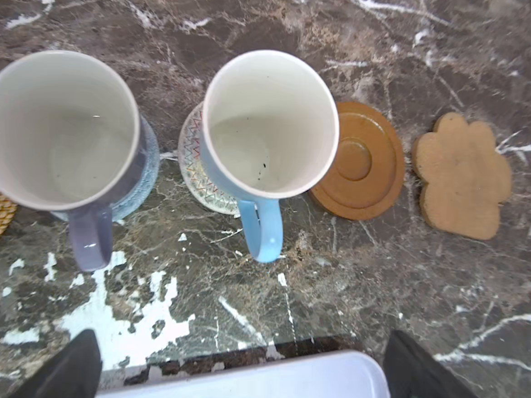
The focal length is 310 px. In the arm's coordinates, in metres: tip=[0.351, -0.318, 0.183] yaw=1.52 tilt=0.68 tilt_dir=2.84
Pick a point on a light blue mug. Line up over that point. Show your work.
Light blue mug: at (258, 172)
Where the gripper would land: (195, 278)
Gap right in the picture ~ 0.054 m
Gap up in the picture ~ 0.087 m
Picture right, in the arm's axes = (cos(yaw), sin(yaw)) = (cos(1.52), sin(1.52)) = (0.051, 0.999)
Picture up, in the arm's axes = (-sin(yaw), cos(yaw)) = (-0.999, 0.051)
Move = gap right * picture right + gap up * picture up = 0.054 * (0.051, 0.999) + 0.087 * (-0.999, 0.051) = (-0.084, 0.058) m
New position = tip + move = (0.351, -0.318) + (-0.084, 0.058) = (0.267, -0.260) m
Distance to move = sqrt((-0.084)**2 + 0.058**2) = 0.102 m
Already lined up (within 0.02 m)? 0.102 >= 0.02, so no
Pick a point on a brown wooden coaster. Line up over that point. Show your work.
Brown wooden coaster: at (358, 189)
Where the gripper would land: (195, 278)
Gap right in the picture ~ 0.151 m
Gap up in the picture ~ 0.074 m
Picture right, in the arm's axes = (cos(yaw), sin(yaw)) = (cos(1.52), sin(1.52)) = (0.051, 0.999)
Picture up, in the arm's axes = (-sin(yaw), cos(yaw)) = (-0.999, 0.051)
Move = gap right * picture right + gap up * picture up = 0.151 * (0.051, 0.999) + 0.074 * (-0.999, 0.051) = (-0.066, 0.155) m
New position = tip + move = (0.351, -0.318) + (-0.066, 0.155) = (0.285, -0.163) m
Distance to move = sqrt((-0.066)**2 + 0.155**2) = 0.168 m
Already lined up (within 0.02 m)? 0.168 >= 0.02, so no
